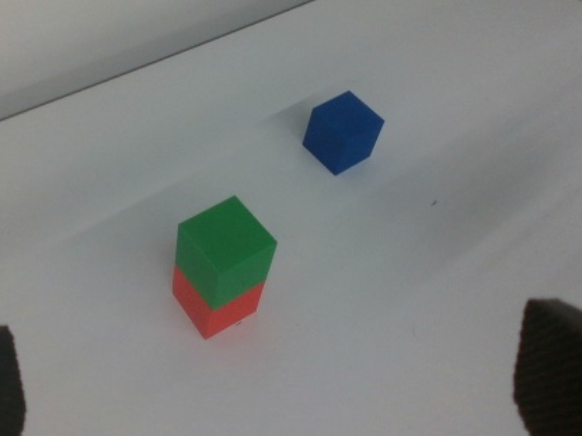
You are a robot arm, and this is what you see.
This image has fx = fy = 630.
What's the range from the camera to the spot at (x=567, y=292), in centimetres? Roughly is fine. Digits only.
57
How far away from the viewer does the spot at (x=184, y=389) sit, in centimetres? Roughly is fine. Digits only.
46
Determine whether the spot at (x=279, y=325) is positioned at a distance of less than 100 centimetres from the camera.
yes
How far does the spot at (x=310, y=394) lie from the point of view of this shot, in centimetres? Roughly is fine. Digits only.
47
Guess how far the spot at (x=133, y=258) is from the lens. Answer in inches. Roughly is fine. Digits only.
20
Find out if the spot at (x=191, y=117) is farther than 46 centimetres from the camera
yes
